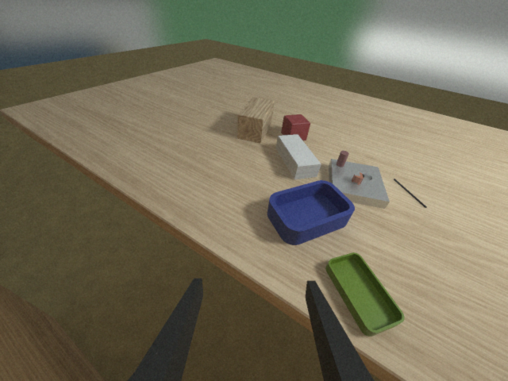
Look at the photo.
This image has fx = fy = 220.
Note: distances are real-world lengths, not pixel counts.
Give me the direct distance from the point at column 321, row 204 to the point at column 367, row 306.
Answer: 0.151 m
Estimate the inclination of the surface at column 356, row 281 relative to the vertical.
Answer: 90°
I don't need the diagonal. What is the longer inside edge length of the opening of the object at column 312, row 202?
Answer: 0.100 m
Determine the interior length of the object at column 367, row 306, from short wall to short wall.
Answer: 0.079 m
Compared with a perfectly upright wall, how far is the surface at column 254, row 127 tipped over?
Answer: 0°
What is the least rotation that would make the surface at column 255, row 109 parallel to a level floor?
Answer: 0°
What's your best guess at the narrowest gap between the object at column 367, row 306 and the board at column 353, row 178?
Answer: 0.109 m
